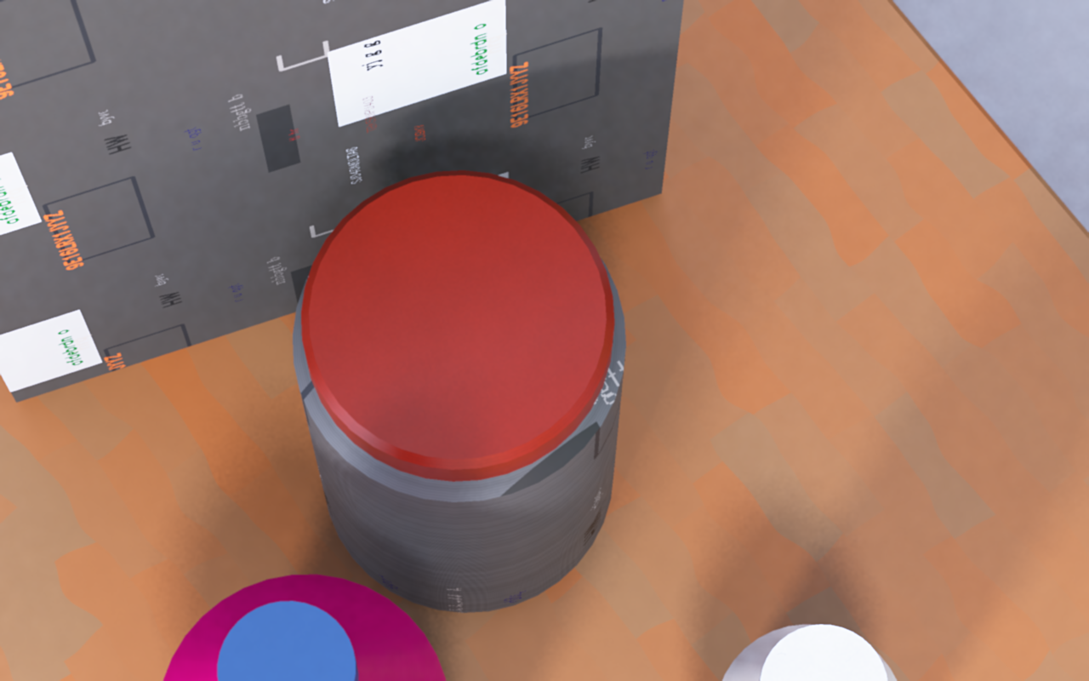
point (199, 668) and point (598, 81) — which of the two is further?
point (598, 81)

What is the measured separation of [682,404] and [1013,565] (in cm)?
10.2

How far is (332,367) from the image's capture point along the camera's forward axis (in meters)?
0.776

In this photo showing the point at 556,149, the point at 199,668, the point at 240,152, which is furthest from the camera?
the point at 556,149

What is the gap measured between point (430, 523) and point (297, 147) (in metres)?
0.099

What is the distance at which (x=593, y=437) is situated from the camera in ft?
2.606

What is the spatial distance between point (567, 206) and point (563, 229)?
143 millimetres

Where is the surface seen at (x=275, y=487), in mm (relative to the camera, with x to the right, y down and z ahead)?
(-75, 41, 922)

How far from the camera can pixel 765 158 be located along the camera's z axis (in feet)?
3.119

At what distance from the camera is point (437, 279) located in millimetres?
783

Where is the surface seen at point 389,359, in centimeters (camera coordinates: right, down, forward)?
(-3.7, 0.4, 77.7)

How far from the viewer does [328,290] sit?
0.782 meters

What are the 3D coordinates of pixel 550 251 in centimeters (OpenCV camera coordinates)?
(0.2, -2.1, 78.5)

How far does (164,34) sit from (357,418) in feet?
0.345

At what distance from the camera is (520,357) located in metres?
0.777

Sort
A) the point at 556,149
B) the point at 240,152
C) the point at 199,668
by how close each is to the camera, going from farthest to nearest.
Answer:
the point at 556,149 > the point at 240,152 > the point at 199,668

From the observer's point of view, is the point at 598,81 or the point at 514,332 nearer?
the point at 514,332

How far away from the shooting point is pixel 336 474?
2.689 feet

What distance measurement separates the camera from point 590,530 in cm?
89.1

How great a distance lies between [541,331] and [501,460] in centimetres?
3.3

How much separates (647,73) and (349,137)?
83 mm

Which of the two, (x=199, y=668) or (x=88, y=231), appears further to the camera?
(x=88, y=231)

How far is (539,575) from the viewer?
34.85 inches
